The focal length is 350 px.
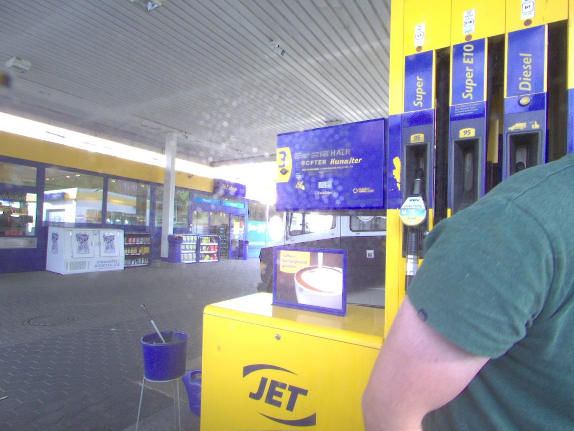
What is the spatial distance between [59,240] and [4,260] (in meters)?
1.31

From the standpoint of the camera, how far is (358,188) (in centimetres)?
127

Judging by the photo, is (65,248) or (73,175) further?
(73,175)

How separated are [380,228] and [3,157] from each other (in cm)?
1070

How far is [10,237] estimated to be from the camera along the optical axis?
879 centimetres

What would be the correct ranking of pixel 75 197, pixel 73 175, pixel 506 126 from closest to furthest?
pixel 506 126 < pixel 73 175 < pixel 75 197

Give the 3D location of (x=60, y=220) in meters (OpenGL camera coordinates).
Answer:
(-6.89, -0.14, -10.44)

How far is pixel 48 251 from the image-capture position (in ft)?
31.2

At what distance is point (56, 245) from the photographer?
9.30 m

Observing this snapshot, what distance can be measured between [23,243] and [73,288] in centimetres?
282

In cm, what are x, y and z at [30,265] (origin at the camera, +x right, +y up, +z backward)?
(-694, -131, -920)

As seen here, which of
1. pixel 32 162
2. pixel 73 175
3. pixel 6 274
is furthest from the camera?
pixel 73 175

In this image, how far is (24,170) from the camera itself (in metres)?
9.91

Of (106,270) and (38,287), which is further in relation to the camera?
(106,270)

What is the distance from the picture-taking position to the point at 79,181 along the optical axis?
42.1 feet

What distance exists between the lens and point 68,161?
9973 millimetres

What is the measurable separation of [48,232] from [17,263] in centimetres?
108

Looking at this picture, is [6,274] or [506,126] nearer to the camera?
[506,126]

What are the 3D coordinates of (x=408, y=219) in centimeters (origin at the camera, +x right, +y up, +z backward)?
(41, -2, -122)

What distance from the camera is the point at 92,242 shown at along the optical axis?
9.75 metres

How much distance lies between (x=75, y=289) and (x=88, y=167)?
4380mm

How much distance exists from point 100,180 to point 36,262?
404cm

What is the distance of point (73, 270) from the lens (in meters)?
9.28
